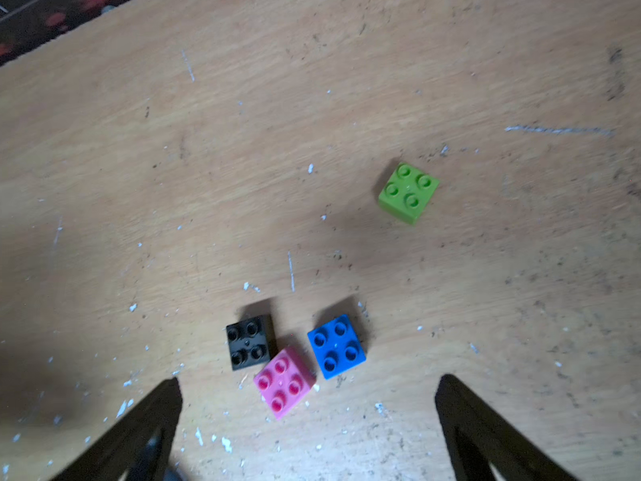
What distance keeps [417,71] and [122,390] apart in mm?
373

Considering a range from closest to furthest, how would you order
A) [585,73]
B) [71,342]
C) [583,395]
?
1. [583,395]
2. [585,73]
3. [71,342]

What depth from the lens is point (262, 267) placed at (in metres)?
0.230

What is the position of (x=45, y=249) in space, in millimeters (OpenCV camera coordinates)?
(-310, 9, 279)

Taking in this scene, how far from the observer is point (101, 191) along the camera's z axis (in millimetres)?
282

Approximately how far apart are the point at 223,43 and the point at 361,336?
323 millimetres

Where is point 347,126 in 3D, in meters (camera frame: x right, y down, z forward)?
(0.023, -0.097, 0.246)

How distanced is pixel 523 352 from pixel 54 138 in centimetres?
52.3

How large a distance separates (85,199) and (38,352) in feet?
0.508

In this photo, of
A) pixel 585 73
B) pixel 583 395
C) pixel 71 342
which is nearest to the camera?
pixel 583 395

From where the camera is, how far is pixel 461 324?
196 millimetres

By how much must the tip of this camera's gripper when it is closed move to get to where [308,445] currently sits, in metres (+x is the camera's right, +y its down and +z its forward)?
(-0.002, 0.088, 0.100)

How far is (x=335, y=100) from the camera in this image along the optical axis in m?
0.254

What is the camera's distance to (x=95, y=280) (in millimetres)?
258

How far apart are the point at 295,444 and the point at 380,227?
0.165m

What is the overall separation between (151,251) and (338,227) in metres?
0.185

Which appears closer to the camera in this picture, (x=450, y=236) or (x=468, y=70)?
(x=450, y=236)

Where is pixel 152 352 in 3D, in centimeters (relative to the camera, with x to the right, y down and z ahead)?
(-15.1, 9.4, 23.0)

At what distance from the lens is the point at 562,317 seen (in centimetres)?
18.8

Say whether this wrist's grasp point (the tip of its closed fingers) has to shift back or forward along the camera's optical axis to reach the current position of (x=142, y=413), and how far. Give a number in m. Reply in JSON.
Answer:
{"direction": "back", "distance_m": 0.021}

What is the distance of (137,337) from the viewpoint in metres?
0.237

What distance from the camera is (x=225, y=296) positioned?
9.07 inches

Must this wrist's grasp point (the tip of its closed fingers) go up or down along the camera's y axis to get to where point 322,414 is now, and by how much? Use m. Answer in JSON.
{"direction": "down", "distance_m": 0.069}

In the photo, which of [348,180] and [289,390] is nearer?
[289,390]

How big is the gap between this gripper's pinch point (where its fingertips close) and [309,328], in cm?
11.9

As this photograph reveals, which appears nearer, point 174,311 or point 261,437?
point 261,437

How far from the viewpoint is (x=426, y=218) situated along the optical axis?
216 millimetres
